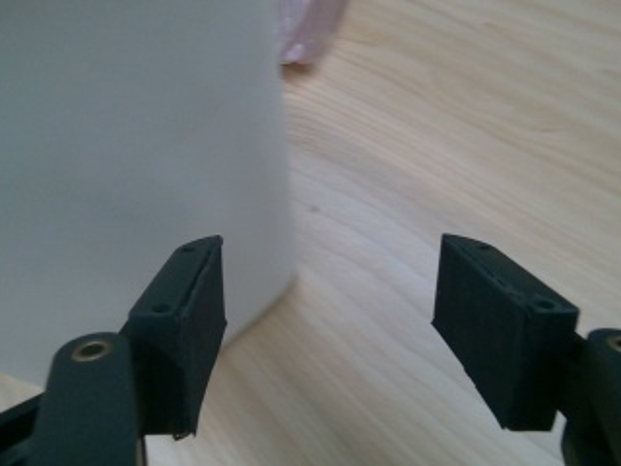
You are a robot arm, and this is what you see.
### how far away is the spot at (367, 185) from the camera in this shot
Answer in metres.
0.209 m

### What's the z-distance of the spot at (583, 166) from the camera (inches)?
8.1 in

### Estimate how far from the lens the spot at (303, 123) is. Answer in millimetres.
238 mm

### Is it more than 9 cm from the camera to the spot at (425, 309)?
Yes

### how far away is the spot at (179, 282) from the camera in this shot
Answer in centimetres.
7.8 cm

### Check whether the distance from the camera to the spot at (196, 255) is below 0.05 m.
No

